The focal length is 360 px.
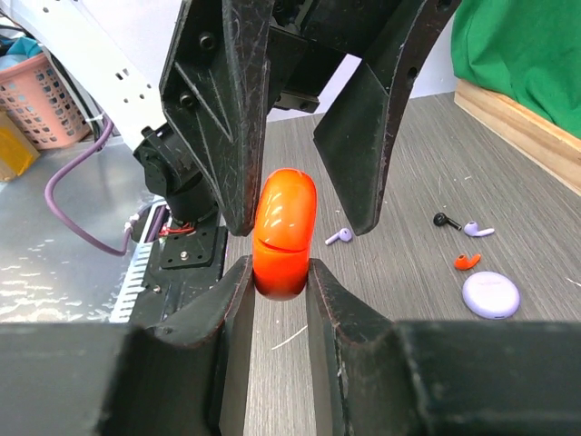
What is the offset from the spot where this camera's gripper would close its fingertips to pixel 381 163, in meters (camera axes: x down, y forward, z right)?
(-0.046, 0.021, 0.048)

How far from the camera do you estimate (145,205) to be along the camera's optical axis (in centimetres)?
56.2

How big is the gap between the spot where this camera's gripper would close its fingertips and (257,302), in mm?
263

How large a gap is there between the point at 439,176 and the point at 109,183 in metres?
0.543

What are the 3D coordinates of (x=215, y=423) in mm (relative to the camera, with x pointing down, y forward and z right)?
(42, 73, -15)

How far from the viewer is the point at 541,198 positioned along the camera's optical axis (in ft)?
1.418

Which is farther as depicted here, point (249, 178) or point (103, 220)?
point (103, 220)

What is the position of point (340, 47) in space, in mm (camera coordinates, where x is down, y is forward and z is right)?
(-86, 175, 27)

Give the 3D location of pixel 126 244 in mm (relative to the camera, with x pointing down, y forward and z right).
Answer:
(32, 504, -225)

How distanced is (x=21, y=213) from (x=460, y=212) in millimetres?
695

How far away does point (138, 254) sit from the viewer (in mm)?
485

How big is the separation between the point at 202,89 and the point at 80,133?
2.401 feet

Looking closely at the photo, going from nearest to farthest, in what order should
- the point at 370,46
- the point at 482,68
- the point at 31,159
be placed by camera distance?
the point at 370,46, the point at 482,68, the point at 31,159

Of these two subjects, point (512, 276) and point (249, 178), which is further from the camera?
point (512, 276)

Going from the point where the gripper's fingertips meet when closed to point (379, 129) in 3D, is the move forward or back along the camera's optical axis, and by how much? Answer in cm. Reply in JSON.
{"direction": "forward", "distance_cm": 2.2}

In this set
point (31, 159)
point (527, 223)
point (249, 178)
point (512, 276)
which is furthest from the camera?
point (31, 159)

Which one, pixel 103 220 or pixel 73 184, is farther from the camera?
pixel 73 184

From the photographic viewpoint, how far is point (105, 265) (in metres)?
0.481

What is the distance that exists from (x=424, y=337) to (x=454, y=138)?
0.586 m

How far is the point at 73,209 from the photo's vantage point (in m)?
0.592

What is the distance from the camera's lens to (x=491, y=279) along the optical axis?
345 millimetres

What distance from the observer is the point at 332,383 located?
0.199ft

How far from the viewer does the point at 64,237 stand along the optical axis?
1.773 ft

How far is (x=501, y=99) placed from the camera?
50.9 cm

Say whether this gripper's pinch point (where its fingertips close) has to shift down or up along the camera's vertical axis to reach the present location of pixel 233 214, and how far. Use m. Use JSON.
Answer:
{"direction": "up", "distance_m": 0.021}

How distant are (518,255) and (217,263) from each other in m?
0.345

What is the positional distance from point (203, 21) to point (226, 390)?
0.133 metres
